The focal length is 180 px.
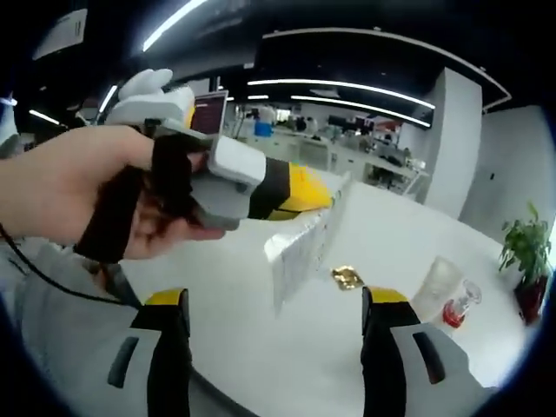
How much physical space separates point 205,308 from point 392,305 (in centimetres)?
28.5

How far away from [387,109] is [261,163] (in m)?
4.853

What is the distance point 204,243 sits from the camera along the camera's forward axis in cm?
41.4

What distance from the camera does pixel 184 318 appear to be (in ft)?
0.254

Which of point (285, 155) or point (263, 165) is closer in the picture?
point (263, 165)

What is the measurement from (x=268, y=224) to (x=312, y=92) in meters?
4.580

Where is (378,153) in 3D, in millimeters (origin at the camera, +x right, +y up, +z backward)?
(2059, 1116, -3127)

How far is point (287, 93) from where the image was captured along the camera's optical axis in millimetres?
4072

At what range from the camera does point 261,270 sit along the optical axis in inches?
14.22

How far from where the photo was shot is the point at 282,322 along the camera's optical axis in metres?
0.256

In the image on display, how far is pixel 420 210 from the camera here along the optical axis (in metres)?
0.779

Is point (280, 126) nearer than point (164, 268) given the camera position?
No

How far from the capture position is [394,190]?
261.7 cm

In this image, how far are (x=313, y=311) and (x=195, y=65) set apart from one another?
0.763 metres

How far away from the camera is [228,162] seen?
0.089m

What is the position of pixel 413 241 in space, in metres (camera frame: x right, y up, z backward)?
(0.481, -0.110, -0.501)

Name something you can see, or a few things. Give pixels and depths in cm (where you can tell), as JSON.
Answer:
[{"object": "white table", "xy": [261, 347], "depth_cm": 21.1}, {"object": "potted plant", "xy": [526, 252]}, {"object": "clear bottle", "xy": [460, 304]}, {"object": "gold sachet", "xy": [347, 277], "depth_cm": 35.6}]

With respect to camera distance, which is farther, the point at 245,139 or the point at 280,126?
the point at 280,126
